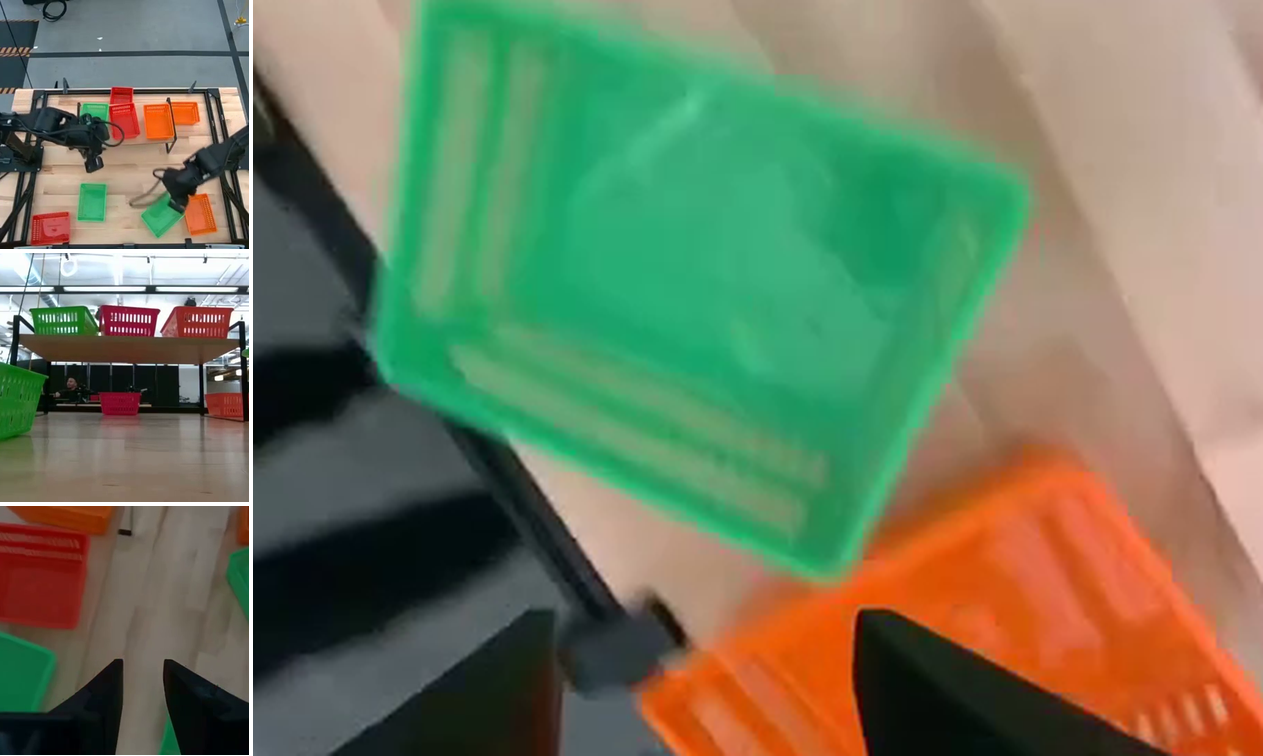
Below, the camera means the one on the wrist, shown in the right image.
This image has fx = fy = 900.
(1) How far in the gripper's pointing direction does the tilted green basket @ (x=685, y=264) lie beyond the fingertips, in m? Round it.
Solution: 0.19 meters
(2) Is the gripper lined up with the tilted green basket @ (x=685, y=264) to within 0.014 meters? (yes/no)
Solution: no
